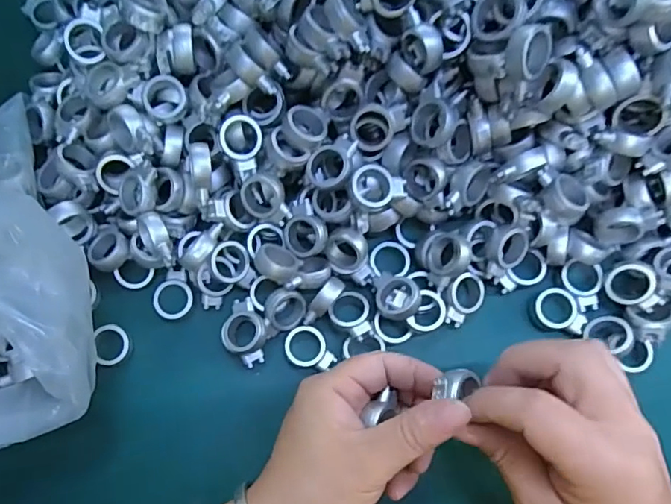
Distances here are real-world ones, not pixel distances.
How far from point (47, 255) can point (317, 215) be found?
0.153 metres

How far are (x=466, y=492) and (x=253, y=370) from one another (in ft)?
0.500

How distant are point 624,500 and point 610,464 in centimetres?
1.5

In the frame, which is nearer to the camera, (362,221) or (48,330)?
(48,330)

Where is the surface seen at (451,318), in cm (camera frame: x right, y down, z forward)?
(7.1, 4.4, 32.3)

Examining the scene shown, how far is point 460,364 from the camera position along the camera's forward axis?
32.7 centimetres

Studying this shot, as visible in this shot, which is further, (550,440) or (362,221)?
(362,221)

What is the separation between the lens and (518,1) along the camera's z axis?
11.20 inches

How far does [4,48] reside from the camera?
1.307 ft

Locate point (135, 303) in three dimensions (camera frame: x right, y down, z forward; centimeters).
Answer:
(-13.0, 3.4, 31.3)

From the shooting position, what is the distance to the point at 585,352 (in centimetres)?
23.1

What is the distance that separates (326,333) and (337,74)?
0.505 ft

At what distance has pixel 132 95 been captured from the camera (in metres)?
0.298

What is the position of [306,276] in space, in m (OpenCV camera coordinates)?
(-0.019, 0.017, 0.312)

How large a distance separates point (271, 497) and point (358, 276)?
0.478ft

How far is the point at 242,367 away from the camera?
0.310 metres

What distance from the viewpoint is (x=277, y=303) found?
30.9cm

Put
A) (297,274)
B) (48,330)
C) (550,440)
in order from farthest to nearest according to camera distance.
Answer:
(297,274) > (48,330) > (550,440)

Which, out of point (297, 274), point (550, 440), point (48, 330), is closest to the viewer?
point (550, 440)

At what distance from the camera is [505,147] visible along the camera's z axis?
330 millimetres

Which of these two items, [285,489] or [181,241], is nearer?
[285,489]

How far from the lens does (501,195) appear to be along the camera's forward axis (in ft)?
1.060

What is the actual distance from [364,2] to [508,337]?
216 millimetres
